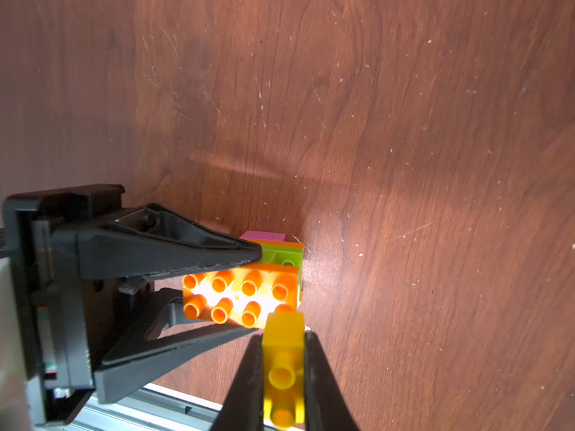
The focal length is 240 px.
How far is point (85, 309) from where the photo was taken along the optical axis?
0.106m

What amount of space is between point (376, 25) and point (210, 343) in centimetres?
20.3

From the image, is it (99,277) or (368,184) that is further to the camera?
(368,184)

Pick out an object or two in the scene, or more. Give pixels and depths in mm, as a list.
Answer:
- lime green brick (286, 254): 155 mm
- small yellow brick (283, 357): 78 mm

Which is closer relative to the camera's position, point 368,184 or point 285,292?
point 285,292

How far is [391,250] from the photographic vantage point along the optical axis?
0.590 feet

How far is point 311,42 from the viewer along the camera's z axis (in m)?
0.156

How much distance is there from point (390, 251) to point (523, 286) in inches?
3.70

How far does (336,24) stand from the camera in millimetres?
152

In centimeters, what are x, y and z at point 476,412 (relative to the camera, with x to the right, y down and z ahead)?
(15.6, 15.1, 20.3)

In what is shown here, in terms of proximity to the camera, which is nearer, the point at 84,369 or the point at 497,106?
the point at 84,369

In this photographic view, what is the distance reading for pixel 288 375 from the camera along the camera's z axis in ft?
0.244

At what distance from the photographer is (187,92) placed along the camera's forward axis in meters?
0.174

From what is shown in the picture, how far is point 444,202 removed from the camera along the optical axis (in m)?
0.168

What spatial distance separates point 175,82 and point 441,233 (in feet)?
0.707

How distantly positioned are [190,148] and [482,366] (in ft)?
0.905

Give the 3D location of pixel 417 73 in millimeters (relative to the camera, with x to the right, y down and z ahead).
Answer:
(83, -84, 153)

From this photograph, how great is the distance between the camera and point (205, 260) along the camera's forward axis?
0.402ft
